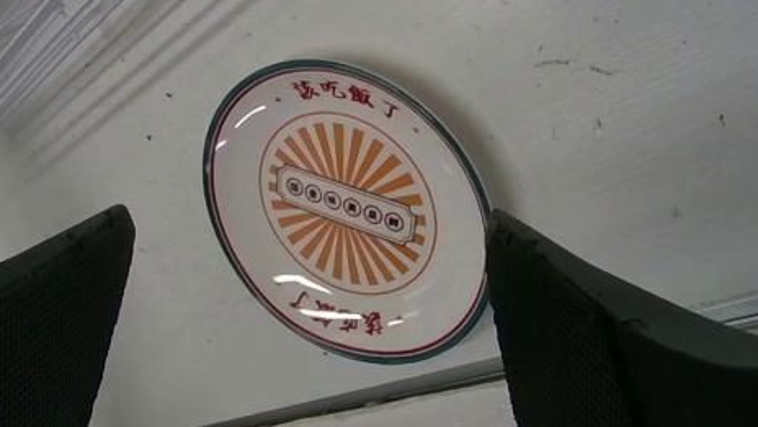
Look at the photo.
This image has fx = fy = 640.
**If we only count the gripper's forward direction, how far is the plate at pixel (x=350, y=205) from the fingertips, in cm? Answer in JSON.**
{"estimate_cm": 13.9}

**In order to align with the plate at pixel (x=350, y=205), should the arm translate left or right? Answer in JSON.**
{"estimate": "right"}

